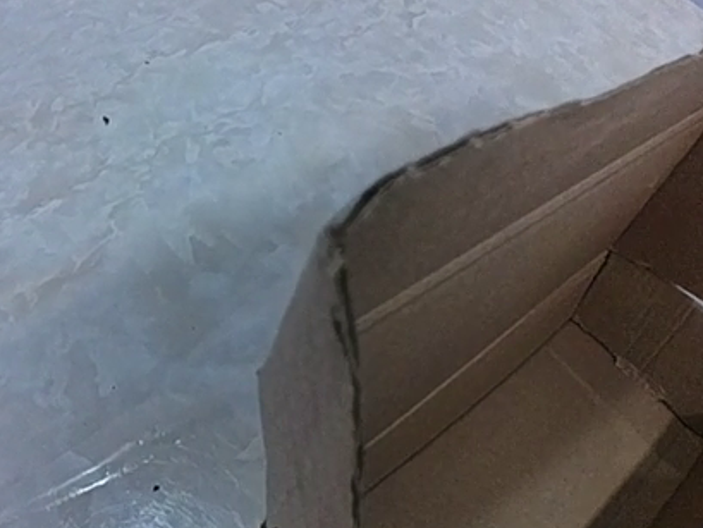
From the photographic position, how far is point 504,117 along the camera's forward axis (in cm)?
34.7

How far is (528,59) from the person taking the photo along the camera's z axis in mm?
386

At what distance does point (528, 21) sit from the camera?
0.417m

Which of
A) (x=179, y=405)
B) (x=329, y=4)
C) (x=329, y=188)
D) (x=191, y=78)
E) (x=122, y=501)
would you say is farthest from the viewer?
(x=329, y=4)

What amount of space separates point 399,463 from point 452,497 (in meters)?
0.025

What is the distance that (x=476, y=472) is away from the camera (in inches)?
8.62

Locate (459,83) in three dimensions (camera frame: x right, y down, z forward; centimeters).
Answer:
(6.8, -11.0, 35.9)

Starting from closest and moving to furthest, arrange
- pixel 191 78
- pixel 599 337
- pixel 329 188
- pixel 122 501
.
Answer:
1. pixel 122 501
2. pixel 599 337
3. pixel 329 188
4. pixel 191 78

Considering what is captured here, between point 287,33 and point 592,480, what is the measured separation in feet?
1.004

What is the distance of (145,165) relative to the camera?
0.951ft

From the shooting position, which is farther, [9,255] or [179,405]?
[9,255]

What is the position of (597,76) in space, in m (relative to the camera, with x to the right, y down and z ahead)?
(0.174, -0.129, 0.389)

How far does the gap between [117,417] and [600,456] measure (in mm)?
194

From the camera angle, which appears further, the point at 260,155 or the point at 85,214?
the point at 260,155

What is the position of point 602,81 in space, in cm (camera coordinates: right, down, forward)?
(17.6, -12.4, 38.6)

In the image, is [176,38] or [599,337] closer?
[599,337]

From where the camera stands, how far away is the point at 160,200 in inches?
11.02

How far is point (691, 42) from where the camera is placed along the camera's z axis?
0.450 m

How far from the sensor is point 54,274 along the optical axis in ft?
0.816

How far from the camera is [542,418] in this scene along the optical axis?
233mm

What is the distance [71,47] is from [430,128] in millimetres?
229

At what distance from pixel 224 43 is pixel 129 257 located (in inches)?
6.47

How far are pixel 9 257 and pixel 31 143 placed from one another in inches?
2.92
